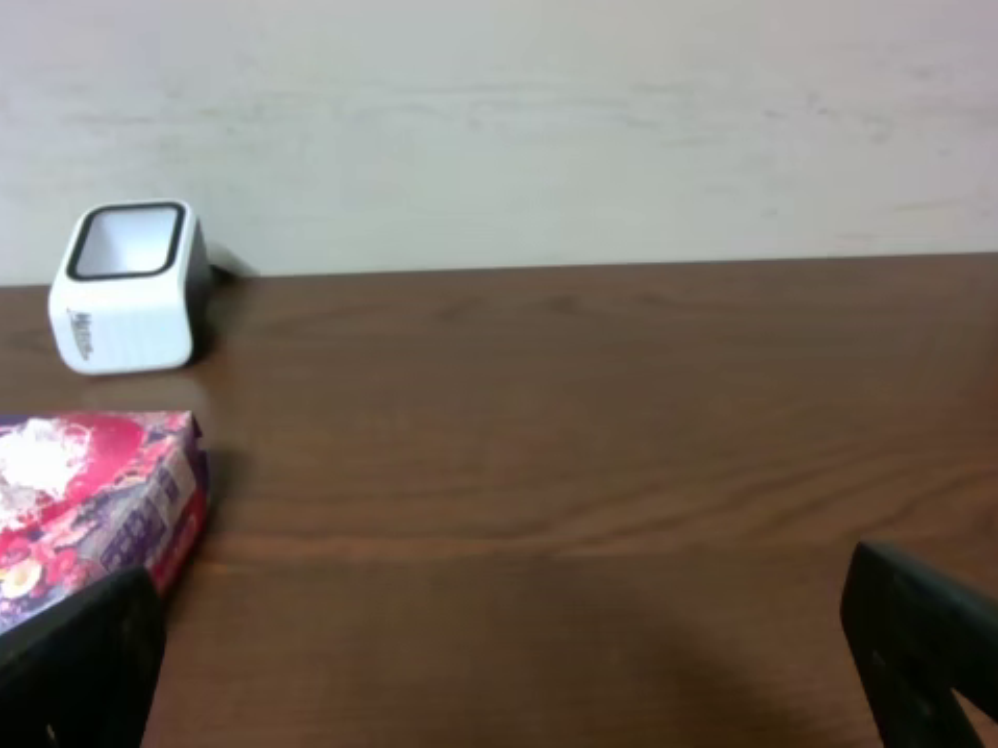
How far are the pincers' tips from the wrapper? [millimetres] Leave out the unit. 255
